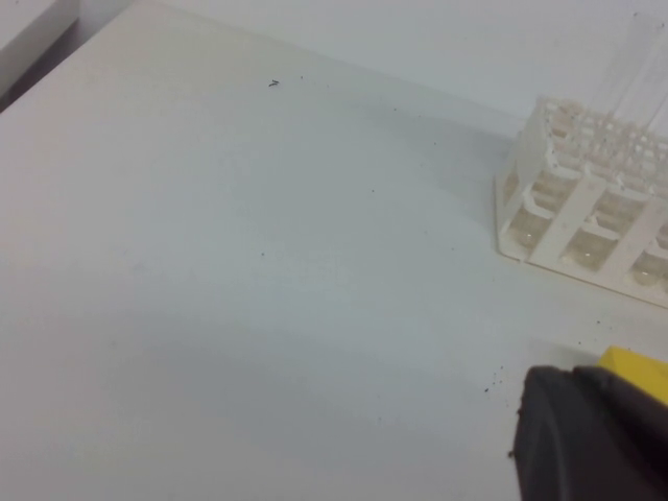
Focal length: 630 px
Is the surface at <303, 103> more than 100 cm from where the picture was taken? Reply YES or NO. NO
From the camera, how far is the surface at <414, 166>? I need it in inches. 22.0 in from the camera.
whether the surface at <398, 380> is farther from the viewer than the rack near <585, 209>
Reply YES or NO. NO
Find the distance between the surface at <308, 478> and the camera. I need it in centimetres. Roughly 30.1 cm.
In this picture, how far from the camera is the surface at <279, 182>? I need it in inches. It's 19.4 in away.
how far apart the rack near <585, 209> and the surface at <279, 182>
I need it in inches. Roughly 8.8 in.
